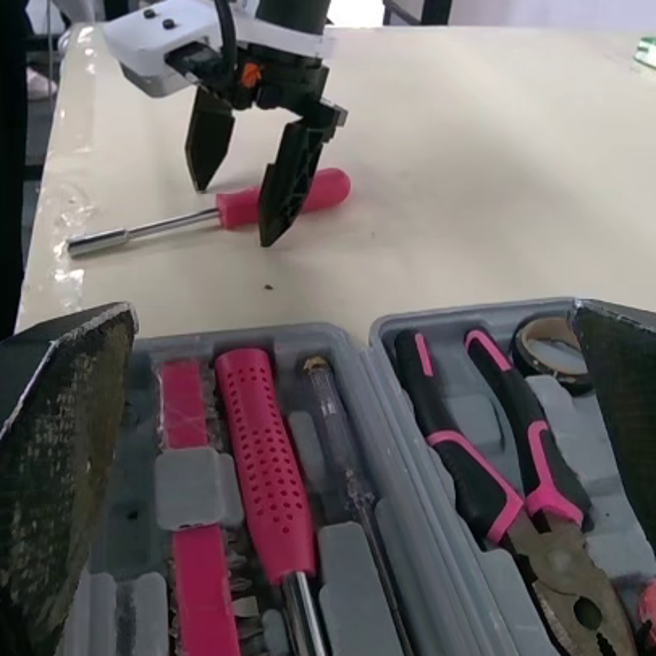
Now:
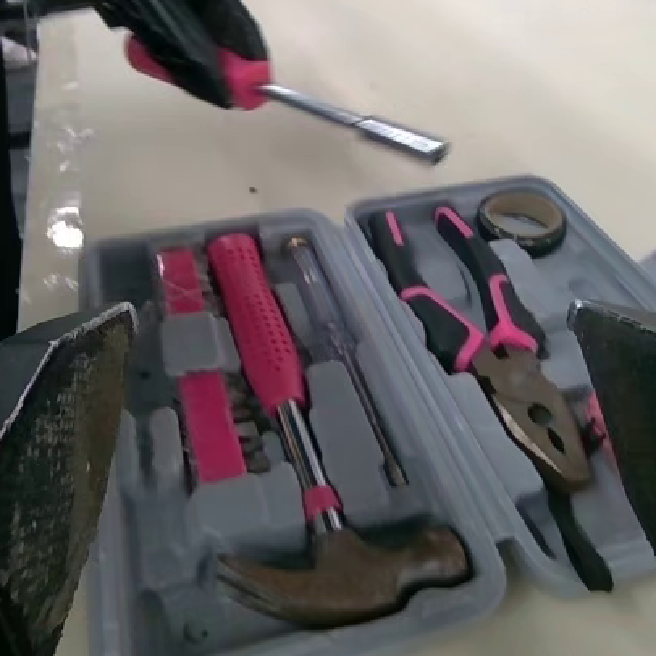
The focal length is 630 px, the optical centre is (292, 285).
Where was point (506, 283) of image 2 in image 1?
[546, 432]
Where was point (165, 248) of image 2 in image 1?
[168, 359]
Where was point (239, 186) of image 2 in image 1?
[255, 284]
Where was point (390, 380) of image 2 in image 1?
[414, 554]
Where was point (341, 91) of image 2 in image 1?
[368, 177]
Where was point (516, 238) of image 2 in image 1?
[556, 374]
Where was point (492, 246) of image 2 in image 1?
[530, 383]
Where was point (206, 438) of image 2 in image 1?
[197, 618]
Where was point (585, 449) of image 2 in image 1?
out of view
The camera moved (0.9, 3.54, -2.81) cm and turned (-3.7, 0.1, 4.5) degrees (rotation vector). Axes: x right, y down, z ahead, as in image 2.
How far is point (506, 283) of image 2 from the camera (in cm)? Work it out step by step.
In image 1: (546, 432)
Lens distortion: small
Without the rotation = (546, 432) rotated by (3.7, -0.1, -4.5) degrees = (551, 370)
Disparity in y = 370 - 283 = 87 px
Pixels from centre = 370 - 285 = 85 px
Depth = (focal length * move down - pixels from centre * move ahead) / disparity = (630 * 3.54 - 85 * (-2.81)) / 87 = (2230.2 - (-238.85)) / 87 = 2469.05 / 87 = 28.4 cm
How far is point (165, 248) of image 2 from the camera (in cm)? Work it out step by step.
In image 1: (168, 359)
Lens distortion: small
Without the rotation = (168, 359) rotated by (3.7, -0.1, -4.5) degrees = (172, 328)
Disparity in y = 328 - 248 = 80 px
Pixels from centre = 328 - 285 = 43 px
Depth = (focal length * move down - pixels from centre * move ahead) / disparity = (630 * 3.54 - 43 * (-2.81)) / 80 = (2230.2 - (-120.83)) / 80 = 2351.03 / 80 = 29.4 cm
